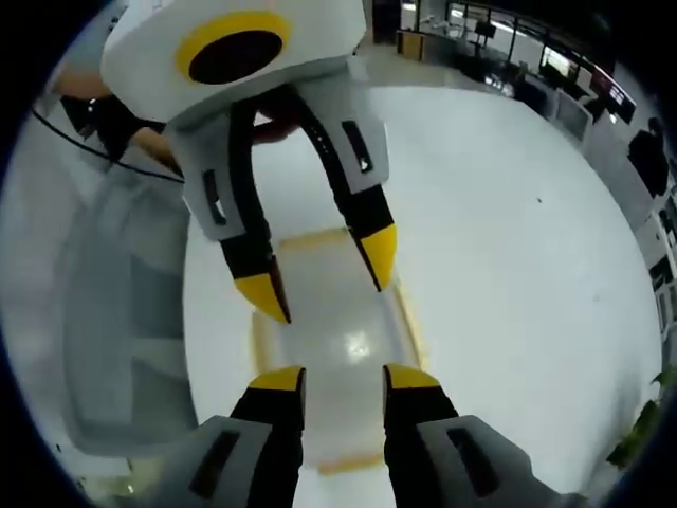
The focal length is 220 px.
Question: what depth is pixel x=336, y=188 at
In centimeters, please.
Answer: 10.5 centimeters

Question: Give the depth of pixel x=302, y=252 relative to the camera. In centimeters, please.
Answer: 25.6 centimeters

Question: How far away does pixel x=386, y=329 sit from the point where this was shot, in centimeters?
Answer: 20.9 centimeters

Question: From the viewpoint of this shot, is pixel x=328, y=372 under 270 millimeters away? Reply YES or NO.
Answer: YES

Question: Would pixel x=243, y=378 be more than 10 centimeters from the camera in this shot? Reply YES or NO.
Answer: YES

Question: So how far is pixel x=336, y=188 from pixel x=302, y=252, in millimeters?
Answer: 159 millimeters

